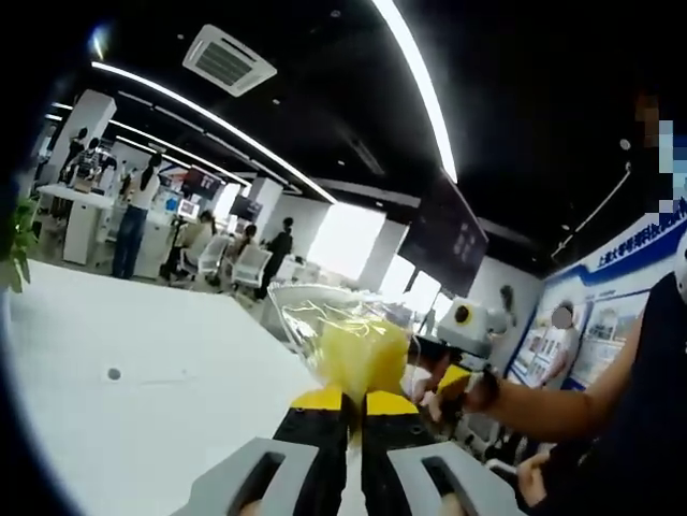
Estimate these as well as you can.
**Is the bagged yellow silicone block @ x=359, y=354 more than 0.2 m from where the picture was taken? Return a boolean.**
false

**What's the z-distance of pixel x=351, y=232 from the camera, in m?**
That's 5.077 m.

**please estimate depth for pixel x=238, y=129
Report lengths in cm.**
It's 270.1 cm away.

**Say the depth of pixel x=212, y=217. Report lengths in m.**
The depth is 2.275 m.

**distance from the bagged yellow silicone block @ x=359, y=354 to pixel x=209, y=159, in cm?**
Around 674.5 cm, point to point.

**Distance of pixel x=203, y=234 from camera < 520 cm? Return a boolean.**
true

